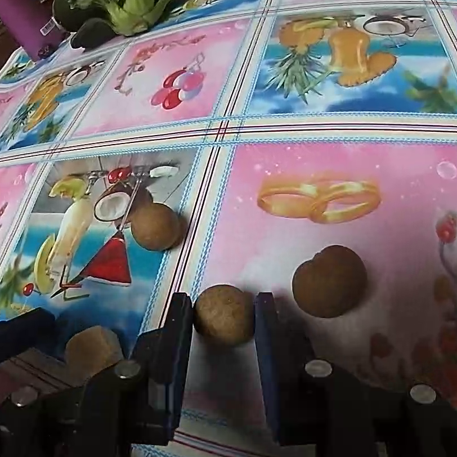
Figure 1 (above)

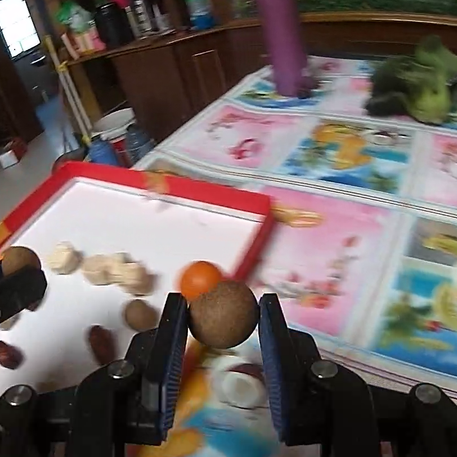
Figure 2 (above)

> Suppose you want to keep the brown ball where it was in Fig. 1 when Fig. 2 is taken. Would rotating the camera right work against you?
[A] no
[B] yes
B
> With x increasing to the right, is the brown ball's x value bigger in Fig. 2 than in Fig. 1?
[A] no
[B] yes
A
